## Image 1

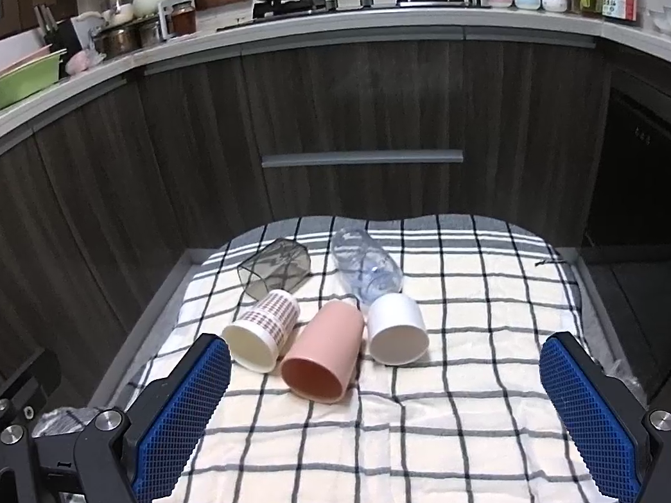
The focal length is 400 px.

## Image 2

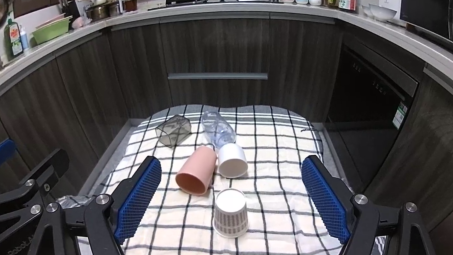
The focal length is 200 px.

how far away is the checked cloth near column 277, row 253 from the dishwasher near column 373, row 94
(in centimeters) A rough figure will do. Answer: roughly 69 cm
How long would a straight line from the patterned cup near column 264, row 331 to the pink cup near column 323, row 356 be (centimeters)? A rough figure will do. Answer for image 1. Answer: roughly 9 cm
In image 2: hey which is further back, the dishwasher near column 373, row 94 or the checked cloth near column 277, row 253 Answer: the dishwasher
